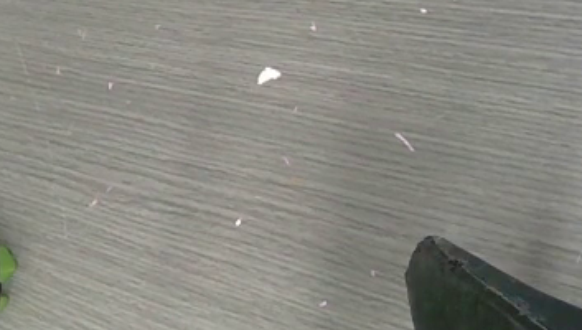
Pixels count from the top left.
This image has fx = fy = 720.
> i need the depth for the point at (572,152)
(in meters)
Approximately 0.255 m.
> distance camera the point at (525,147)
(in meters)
0.261 m or so.
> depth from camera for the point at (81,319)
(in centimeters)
About 32.8 cm from the camera.
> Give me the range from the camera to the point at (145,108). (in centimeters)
32.5 cm from the camera.
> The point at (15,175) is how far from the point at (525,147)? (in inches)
Somewhere around 9.5 in.
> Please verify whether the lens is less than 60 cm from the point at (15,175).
yes
